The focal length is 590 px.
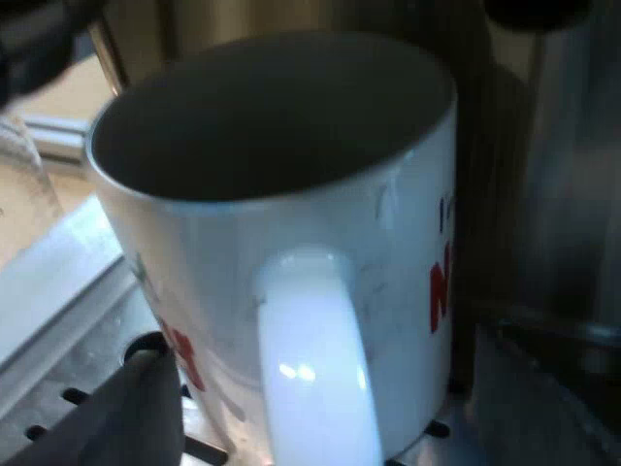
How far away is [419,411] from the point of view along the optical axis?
0.533 ft

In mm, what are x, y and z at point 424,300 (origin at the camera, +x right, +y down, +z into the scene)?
(24, 13, 137)

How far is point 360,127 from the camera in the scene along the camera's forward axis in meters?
0.170

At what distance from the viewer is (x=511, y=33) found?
0.138 metres

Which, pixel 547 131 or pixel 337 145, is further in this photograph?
pixel 337 145

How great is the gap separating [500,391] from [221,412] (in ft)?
0.250

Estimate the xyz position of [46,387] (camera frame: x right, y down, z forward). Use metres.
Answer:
(-0.092, 0.048, 0.201)

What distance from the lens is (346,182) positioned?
106 millimetres

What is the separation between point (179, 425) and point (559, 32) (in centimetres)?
11.9

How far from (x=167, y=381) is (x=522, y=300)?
11.5 cm

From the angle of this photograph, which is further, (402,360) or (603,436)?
(402,360)

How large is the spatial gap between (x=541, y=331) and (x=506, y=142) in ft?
0.216

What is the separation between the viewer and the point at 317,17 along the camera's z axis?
0.524 ft

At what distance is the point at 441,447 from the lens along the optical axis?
0.544 feet

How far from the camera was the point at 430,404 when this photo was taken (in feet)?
0.546

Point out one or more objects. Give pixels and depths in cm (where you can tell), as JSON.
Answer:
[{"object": "clear glass", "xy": [19, 194]}, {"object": "mug", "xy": [291, 194], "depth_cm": 10.4}]

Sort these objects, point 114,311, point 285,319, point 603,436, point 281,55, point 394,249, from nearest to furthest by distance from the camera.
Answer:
point 603,436
point 285,319
point 394,249
point 281,55
point 114,311

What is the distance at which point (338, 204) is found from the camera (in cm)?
10.6
